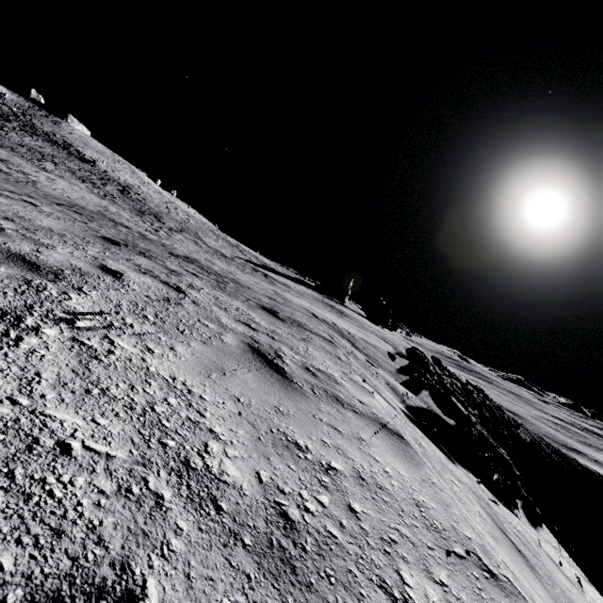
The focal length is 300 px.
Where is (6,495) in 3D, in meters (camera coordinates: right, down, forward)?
(-0.91, 0.60, 0.93)

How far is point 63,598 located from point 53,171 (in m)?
37.1

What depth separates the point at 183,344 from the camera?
2.85 meters

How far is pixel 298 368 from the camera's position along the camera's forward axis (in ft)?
12.8

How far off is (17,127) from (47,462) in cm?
5498

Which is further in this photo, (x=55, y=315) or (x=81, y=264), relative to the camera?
(x=81, y=264)

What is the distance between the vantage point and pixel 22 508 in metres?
0.92

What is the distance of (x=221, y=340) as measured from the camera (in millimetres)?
3496

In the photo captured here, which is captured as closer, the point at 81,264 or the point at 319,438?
the point at 319,438

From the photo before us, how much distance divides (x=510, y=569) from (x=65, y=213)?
1166 centimetres

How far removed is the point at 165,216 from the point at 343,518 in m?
42.5

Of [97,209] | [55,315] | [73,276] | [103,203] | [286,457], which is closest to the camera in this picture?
[286,457]

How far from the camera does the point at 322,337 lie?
24.4 feet

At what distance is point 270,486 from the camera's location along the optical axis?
1.61m

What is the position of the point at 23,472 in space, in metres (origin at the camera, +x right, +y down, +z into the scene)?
(-0.94, 0.58, 1.01)

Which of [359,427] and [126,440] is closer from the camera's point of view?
[126,440]

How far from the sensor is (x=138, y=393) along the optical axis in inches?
69.8

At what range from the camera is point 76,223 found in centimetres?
749

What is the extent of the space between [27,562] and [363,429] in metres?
2.66

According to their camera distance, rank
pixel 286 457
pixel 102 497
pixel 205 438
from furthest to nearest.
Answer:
1. pixel 286 457
2. pixel 205 438
3. pixel 102 497

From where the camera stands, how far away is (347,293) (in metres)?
62.8

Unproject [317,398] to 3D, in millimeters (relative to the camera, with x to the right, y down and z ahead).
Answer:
(177, 1036, 3234)

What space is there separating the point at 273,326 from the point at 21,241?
3.87 metres
